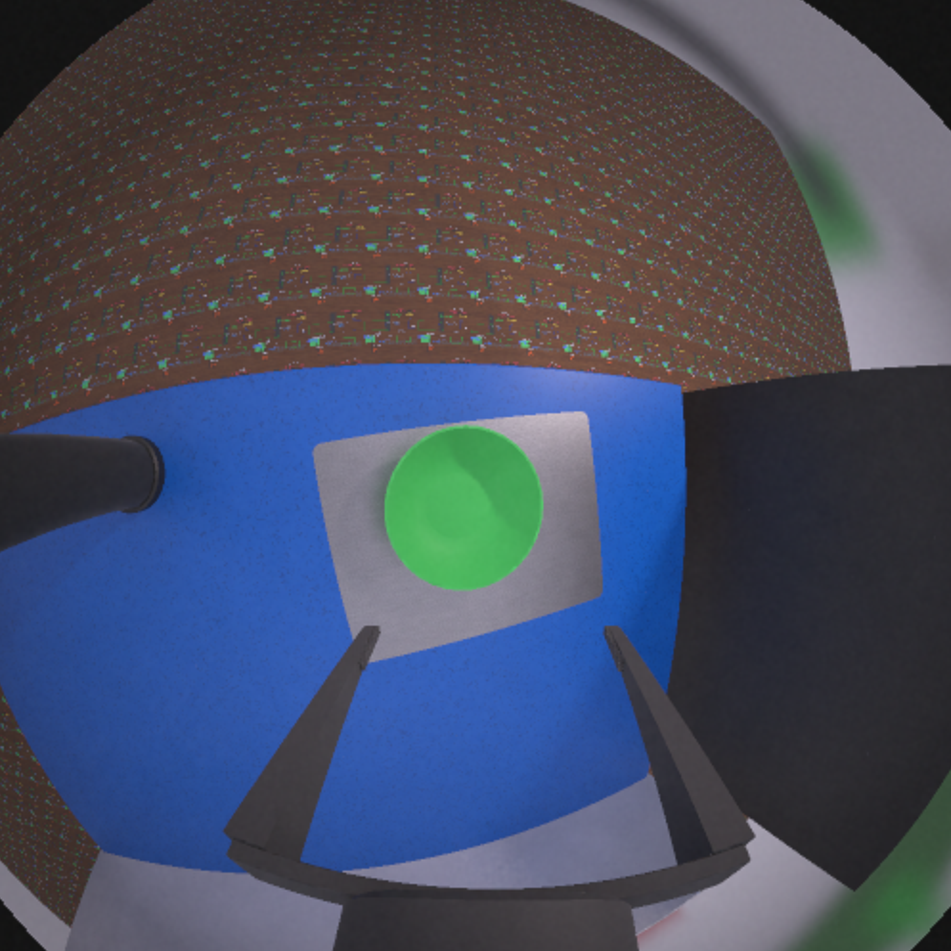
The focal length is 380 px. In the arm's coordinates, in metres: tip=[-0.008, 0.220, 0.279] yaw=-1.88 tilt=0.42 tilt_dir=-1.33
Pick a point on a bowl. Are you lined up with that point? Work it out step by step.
Bowl: at (464, 508)
Spot straight below the gripper: (406, 535)
Offset right in the picture ≈ 0.072 m
Offset up in the picture ≈ 0.026 m
Picture right, in the arm's axes = (cos(yaw), sin(yaw)) = (cos(-1.88), sin(-1.88)) = (-0.304, -0.953)
Picture up, in the arm's axes = (-sin(yaw), cos(yaw)) = (0.953, -0.304)
Move = offset right * picture right + offset up * picture up = 0.072 * (-0.304, -0.953) + 0.026 * (0.953, -0.304) = (0.003, -0.077) m
New position = tip + move = (-0.008, 0.220) + (0.003, -0.077) = (-0.005, 0.143) m
Distance to move = sqrt(0.003^2 + (-0.077)^2) = 0.077 m
Lined up (within 0.02 m)? 0.077 >= 0.02, so no
